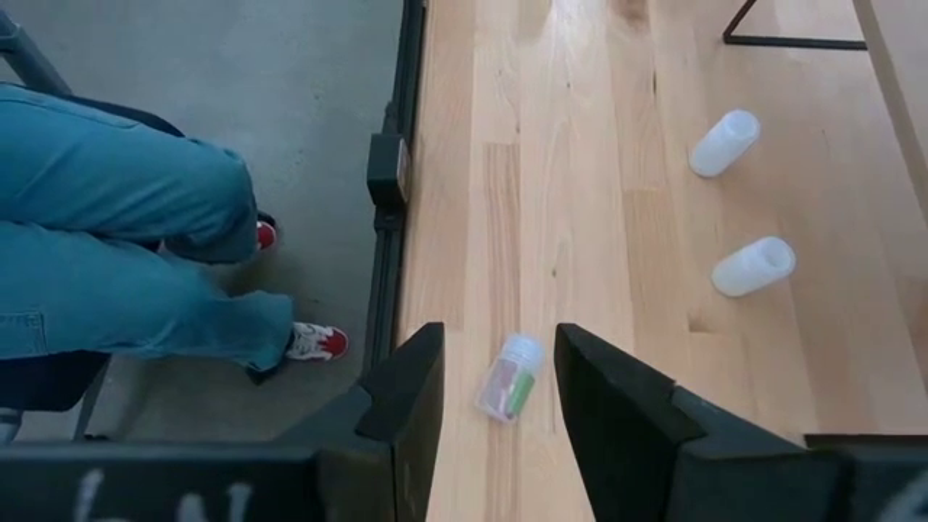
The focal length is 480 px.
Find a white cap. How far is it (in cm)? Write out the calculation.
Location: (524, 350)
Opposite edges: (507, 342), (542, 362)
Apparent size = √((542 − 507)² + (362 − 342)²) = 40 px
True size ≈ 3.0 cm
Depth = focal length × true size ÷ apparent size = 480 × 3.0 ÷ 40 = 36.0 cm
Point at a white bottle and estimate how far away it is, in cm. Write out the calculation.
Location: (732, 135)
Opposite edges: (710, 130), (738, 157)
Apparent size = √((738 − 710)² + (157 − 130)²) = 39 px
True size ≈ 3.4 cm
Depth = focal length × true size ÷ apparent size = 480 × 3.4 ÷ 39 = 41.8 cm
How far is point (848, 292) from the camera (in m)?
0.404
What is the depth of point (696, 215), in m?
0.425
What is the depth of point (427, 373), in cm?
7.7
